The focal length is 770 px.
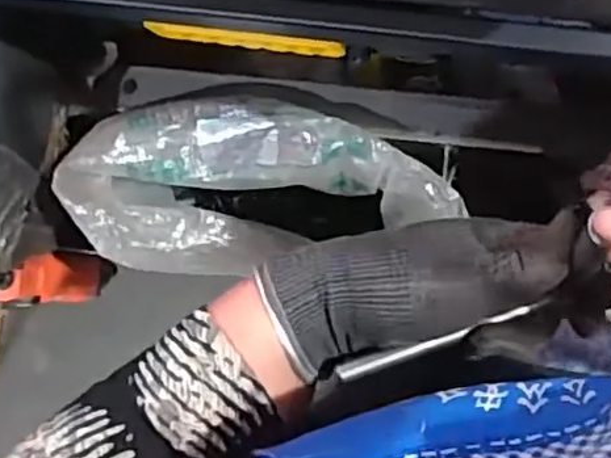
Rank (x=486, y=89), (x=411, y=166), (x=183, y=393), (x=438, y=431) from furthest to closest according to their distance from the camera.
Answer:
(x=486, y=89) → (x=411, y=166) → (x=183, y=393) → (x=438, y=431)

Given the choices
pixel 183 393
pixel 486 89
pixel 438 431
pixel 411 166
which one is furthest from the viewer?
pixel 486 89

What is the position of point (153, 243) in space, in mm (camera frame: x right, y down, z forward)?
(-116, 11, 603)

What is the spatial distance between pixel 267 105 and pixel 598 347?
0.991 ft

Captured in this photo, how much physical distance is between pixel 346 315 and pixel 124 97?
36.5cm

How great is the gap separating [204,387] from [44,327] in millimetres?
1431

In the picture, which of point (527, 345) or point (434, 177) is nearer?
point (527, 345)

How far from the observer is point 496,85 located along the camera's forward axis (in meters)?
0.711

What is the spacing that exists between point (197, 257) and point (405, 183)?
0.172 m

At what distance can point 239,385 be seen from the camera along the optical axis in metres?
0.339

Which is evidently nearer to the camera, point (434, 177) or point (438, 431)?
point (438, 431)

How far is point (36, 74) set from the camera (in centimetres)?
58.0

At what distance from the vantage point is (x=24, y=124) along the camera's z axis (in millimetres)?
580

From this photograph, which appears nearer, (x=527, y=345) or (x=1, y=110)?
(x=527, y=345)

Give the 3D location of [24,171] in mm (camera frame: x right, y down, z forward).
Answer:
(-205, -42, 585)

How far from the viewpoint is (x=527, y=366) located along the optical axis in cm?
38.0

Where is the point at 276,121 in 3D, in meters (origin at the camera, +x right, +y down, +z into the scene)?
(-0.020, -0.080, 0.576)

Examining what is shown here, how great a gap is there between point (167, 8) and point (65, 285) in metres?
0.341

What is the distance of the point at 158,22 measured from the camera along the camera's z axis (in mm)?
473

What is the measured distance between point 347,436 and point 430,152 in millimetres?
340

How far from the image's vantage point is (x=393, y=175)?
1.891 ft

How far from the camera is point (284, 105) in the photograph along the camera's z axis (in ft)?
1.893

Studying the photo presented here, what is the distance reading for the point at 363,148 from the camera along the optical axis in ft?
1.870
